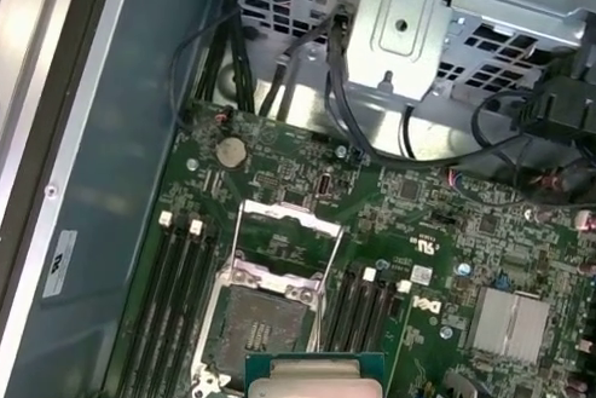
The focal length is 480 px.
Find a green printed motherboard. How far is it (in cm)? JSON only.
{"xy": [470, 294], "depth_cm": 32.3}
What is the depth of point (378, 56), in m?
0.246
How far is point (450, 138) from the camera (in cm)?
34.2
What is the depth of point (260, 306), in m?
0.317
